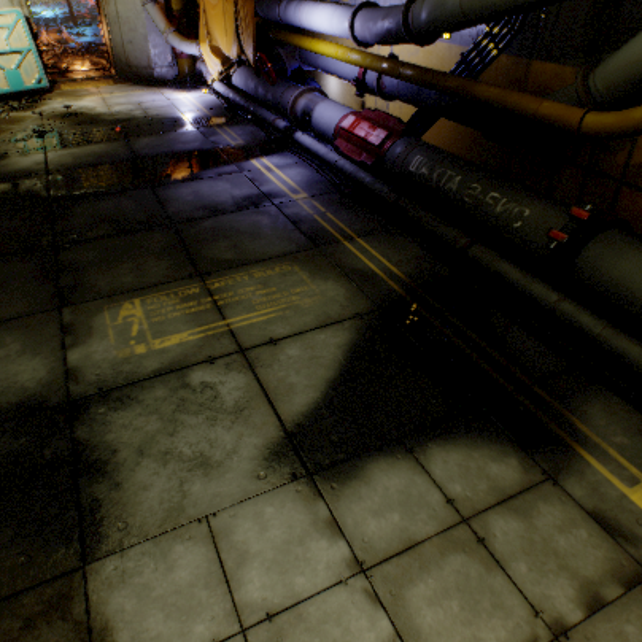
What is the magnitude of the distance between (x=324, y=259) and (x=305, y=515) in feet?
11.0

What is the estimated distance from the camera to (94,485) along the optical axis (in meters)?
3.59

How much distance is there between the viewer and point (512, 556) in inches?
126

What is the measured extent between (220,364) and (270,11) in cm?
850

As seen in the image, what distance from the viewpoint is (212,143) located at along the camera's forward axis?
32.1 feet

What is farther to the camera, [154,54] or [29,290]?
[154,54]

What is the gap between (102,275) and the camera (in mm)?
5808

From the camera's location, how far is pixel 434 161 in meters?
6.77

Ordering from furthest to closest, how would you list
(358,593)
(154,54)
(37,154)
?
(154,54) → (37,154) → (358,593)

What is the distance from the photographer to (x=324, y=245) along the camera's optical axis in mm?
6399

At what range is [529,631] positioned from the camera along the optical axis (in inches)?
114

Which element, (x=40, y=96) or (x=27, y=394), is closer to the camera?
(x=27, y=394)

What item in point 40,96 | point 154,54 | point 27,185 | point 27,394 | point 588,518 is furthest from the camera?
point 154,54

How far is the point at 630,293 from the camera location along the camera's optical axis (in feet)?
15.1

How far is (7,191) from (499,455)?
8066mm

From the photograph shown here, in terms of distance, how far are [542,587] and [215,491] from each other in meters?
2.09

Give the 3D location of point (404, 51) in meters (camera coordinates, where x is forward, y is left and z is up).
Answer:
(8.38, -1.40, 4.60)

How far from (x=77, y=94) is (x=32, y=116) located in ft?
7.60

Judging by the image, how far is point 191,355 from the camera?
4.69 meters

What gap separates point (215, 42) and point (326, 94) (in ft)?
16.1

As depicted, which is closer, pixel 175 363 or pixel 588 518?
pixel 588 518

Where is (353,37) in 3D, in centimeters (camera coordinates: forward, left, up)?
(746, -48, 433)

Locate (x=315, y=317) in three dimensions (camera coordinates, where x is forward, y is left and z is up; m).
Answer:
(5.17, 0.07, 0.06)
